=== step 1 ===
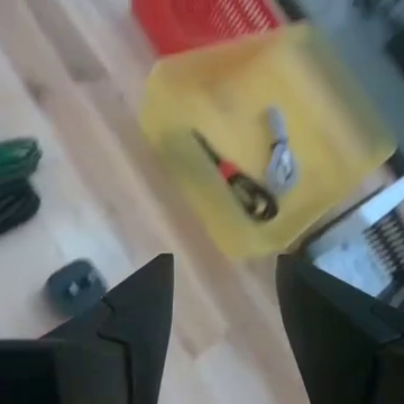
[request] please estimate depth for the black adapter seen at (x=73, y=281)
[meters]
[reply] 0.238 meters
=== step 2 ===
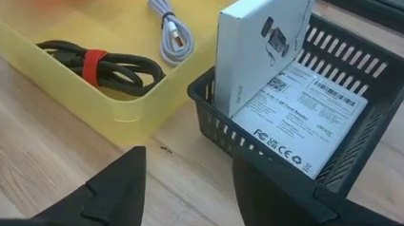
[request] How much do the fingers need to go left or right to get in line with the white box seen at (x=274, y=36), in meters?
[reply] 0.071 meters to the right
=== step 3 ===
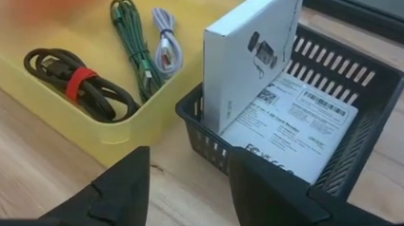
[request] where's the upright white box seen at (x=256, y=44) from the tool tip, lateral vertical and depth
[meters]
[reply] 0.054 meters to the right, 0.019 meters up and 0.118 meters forward
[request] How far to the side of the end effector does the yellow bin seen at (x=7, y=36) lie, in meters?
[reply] 0.158 meters to the left
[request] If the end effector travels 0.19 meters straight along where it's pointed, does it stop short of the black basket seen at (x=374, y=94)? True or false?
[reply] false
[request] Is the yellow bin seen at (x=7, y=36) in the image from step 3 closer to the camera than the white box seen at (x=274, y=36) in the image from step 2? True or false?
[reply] false
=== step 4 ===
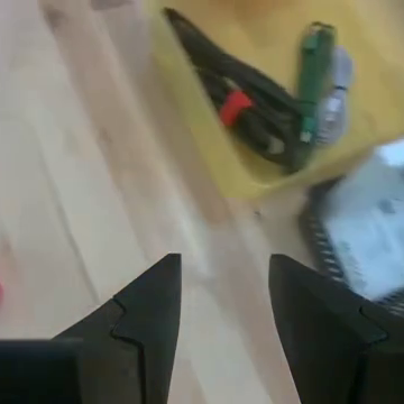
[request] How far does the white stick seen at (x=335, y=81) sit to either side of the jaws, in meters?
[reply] 0.126 meters to the right
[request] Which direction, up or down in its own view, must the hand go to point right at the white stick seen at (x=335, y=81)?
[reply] up
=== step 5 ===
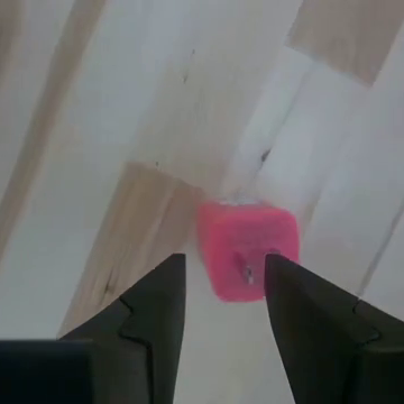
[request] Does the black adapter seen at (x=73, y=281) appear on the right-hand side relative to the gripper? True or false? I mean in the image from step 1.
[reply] false
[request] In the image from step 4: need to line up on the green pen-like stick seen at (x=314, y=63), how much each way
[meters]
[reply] 0.107 meters to the right and 0.060 meters up
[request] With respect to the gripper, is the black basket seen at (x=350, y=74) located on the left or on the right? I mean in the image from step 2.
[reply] right
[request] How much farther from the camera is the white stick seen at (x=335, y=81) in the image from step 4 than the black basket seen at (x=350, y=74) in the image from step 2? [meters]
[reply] 0.076 meters
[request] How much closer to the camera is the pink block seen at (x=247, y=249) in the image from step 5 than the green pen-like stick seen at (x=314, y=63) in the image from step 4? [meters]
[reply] 0.220 meters
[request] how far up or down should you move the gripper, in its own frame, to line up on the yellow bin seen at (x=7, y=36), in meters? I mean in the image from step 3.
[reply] 0.013 meters up
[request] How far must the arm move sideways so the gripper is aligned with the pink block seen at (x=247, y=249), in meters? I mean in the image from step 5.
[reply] 0.009 meters to the right
